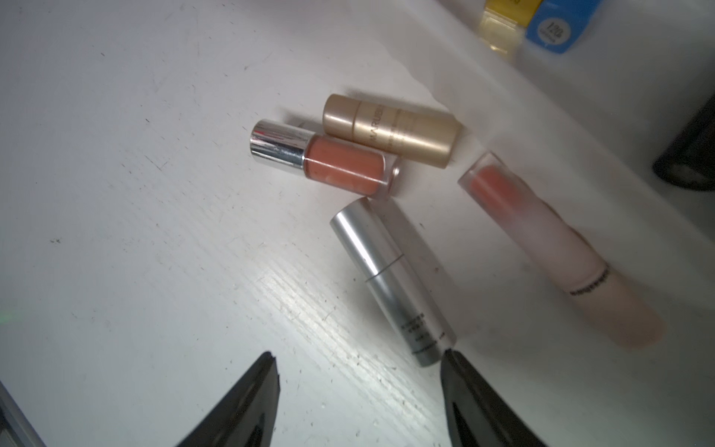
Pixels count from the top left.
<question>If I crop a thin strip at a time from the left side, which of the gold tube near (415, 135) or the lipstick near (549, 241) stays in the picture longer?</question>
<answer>The lipstick.</answer>
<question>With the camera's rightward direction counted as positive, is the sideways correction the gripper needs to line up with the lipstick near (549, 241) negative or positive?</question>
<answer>Positive.</answer>
